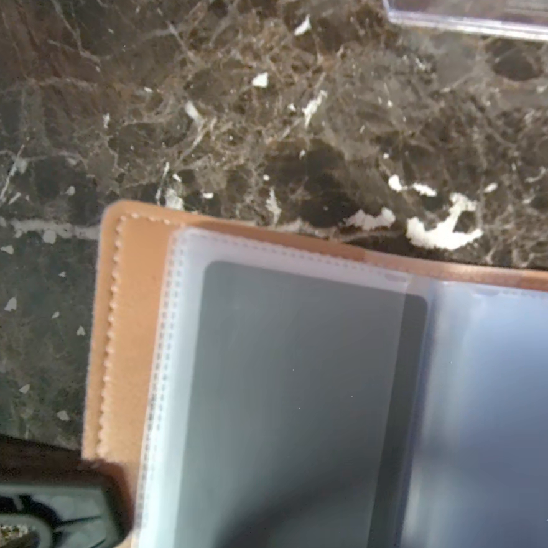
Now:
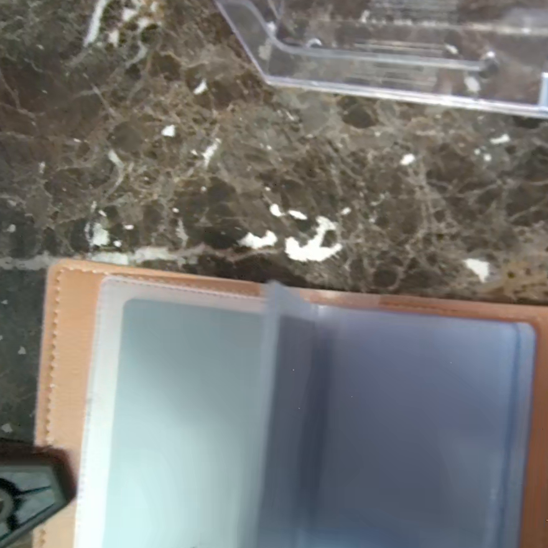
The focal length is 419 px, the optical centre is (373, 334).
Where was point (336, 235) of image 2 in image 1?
[475, 218]
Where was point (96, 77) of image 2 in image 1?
[172, 13]
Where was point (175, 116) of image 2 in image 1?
[269, 62]
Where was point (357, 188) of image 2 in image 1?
[509, 159]
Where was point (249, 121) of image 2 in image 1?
[364, 70]
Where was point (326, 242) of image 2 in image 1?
[461, 227]
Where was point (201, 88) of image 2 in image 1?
[303, 27]
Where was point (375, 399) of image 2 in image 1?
[533, 432]
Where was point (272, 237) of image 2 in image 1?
[389, 216]
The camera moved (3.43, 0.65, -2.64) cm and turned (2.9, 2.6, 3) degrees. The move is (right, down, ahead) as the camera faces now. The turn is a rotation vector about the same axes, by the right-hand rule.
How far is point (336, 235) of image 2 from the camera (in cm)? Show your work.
Same point in image 1: (475, 218)
Lens distortion: small, but non-square pixels can throw off triangulation
Depth ≈ 14.3 cm
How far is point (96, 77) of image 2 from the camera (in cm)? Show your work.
Same point in image 1: (172, 13)
Lens distortion: small, but non-square pixels can throw off triangulation
Depth ≈ 18.0 cm
